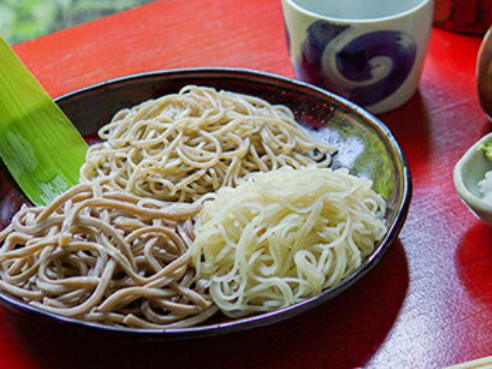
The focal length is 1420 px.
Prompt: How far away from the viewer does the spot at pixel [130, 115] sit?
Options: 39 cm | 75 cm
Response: 75 cm

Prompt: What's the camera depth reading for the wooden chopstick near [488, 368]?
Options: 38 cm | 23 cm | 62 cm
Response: 62 cm

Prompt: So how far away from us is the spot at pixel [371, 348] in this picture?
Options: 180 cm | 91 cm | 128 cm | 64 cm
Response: 64 cm

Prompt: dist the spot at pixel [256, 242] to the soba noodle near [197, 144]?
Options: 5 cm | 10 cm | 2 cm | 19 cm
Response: 10 cm

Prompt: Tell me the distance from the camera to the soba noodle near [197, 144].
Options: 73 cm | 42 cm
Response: 73 cm

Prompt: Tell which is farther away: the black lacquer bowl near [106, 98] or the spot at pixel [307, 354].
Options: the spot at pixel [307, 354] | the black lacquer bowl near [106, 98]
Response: the black lacquer bowl near [106, 98]

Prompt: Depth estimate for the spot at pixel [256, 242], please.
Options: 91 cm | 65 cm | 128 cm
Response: 65 cm

